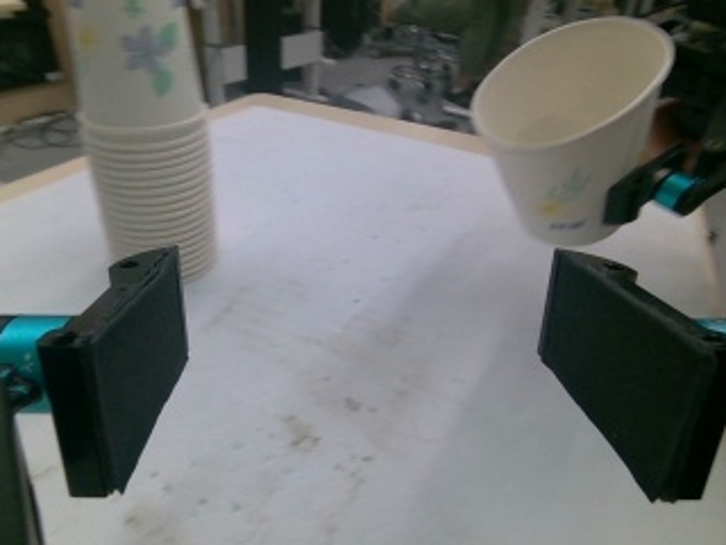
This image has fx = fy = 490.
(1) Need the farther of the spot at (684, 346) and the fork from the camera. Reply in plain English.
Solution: I can't answer that: there isn't a fork in the photo.
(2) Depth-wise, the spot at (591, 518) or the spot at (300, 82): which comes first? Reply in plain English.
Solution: From the camera's viewpoint, the closer of the spot at (591, 518) and the spot at (300, 82) is the spot at (591, 518).
